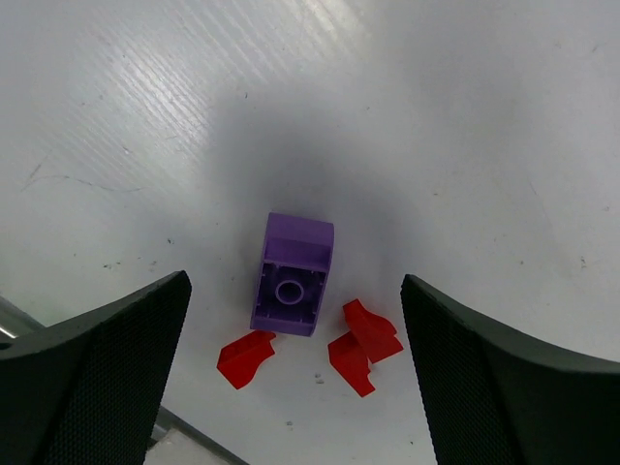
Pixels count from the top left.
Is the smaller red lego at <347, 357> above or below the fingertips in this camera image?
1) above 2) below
2)
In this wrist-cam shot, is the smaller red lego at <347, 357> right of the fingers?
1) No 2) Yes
2)
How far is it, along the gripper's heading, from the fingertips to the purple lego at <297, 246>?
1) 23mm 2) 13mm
1)
